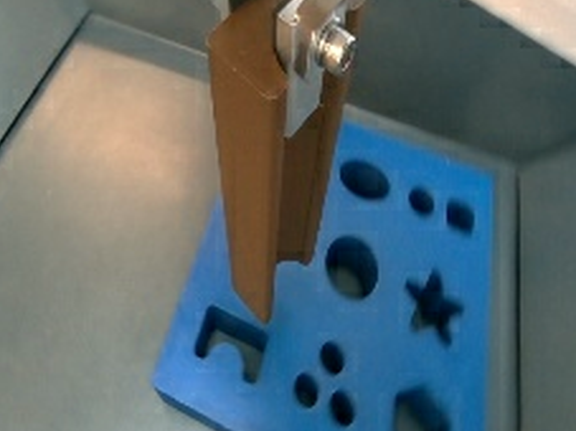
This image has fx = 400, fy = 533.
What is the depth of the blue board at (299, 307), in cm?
31.3
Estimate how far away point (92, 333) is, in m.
0.350
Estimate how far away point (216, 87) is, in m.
0.130
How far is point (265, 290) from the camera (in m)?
0.193
